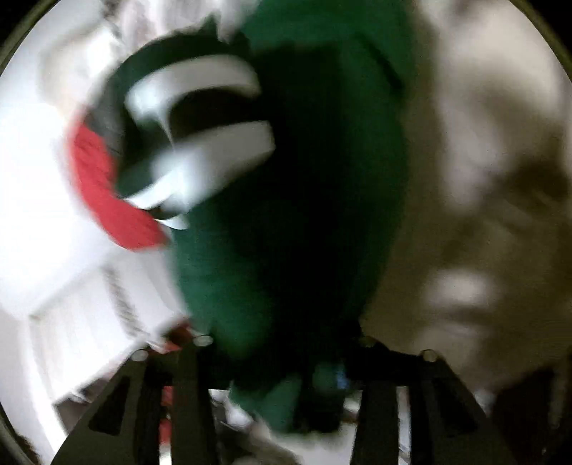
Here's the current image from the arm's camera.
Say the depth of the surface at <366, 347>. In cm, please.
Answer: In this image, the depth of the surface at <366, 347> is roughly 12.3 centimetres.
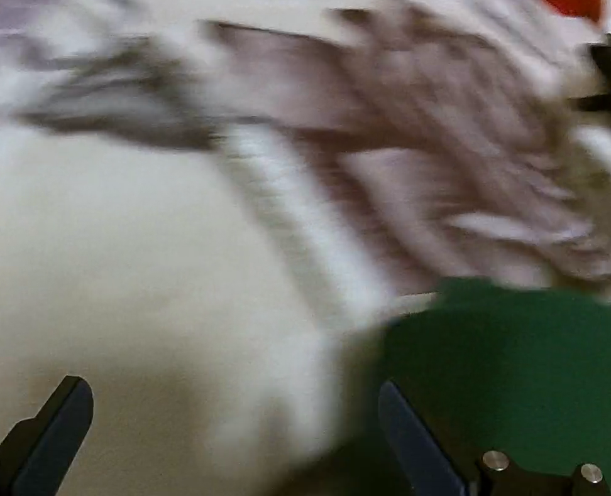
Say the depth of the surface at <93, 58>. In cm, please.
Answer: In this image, the depth of the surface at <93, 58> is roughly 24.1 centimetres.
